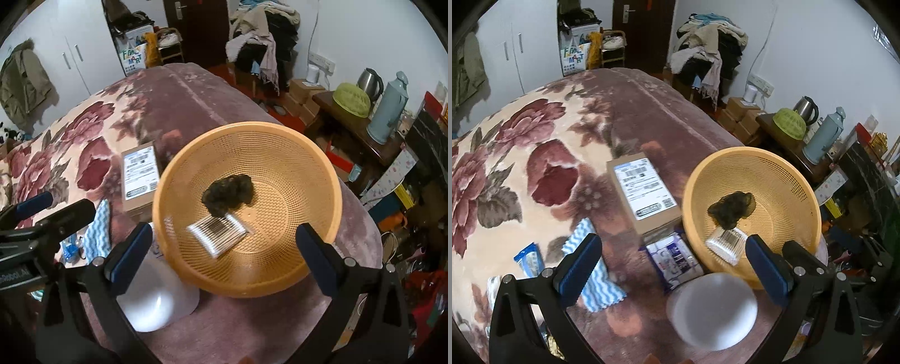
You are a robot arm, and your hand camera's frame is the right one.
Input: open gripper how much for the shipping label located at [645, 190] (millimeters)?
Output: 75 millimeters
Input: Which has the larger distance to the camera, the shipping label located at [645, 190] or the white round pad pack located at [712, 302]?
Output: The shipping label
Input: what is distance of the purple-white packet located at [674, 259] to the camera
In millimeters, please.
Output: 293 millimeters
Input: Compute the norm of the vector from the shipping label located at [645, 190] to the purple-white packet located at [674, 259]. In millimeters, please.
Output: 134 millimeters
